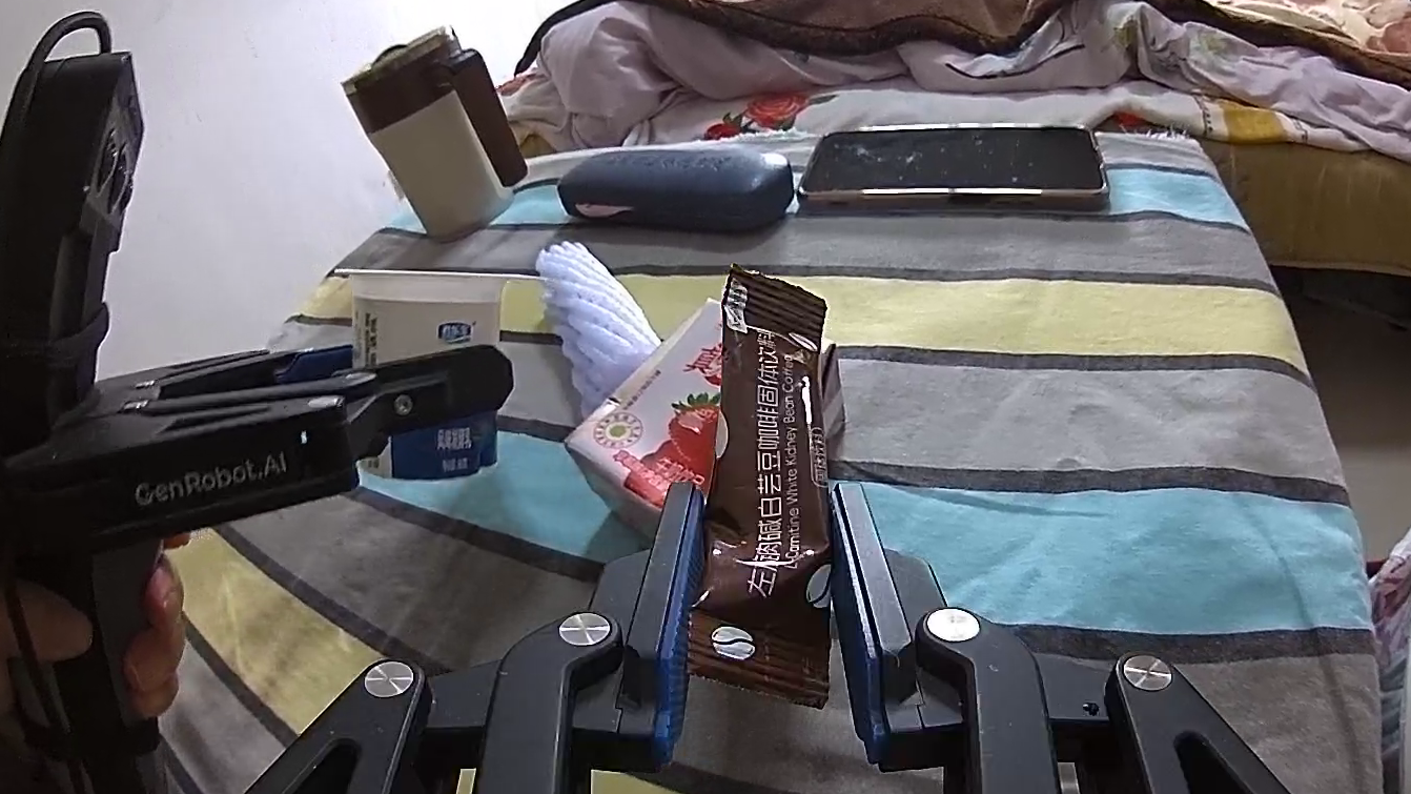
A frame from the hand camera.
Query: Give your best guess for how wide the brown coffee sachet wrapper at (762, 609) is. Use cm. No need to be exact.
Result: 2 cm
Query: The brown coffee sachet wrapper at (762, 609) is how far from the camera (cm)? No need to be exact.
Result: 10 cm
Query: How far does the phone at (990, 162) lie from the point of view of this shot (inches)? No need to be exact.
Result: 12 in
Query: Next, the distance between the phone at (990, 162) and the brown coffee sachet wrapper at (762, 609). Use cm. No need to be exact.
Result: 27 cm
